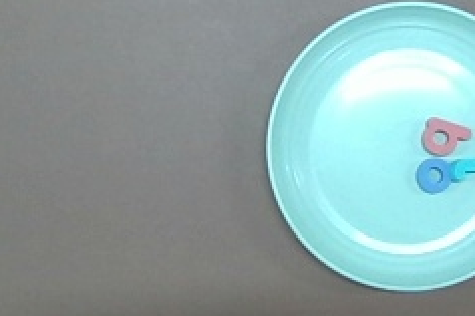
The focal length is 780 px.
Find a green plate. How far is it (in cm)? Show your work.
Position in the image: (347, 192)
Edge pixels: (410, 3), (410, 290)
Size in pixels = 290 - 3 = 287 px
Real size ≈ 19.9 cm
Distance = focal length * real size / size in pixels = 780 * 19.9 / 287 = 54.1 cm
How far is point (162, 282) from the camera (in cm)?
56.0
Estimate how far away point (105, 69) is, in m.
0.548
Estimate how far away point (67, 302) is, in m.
0.558
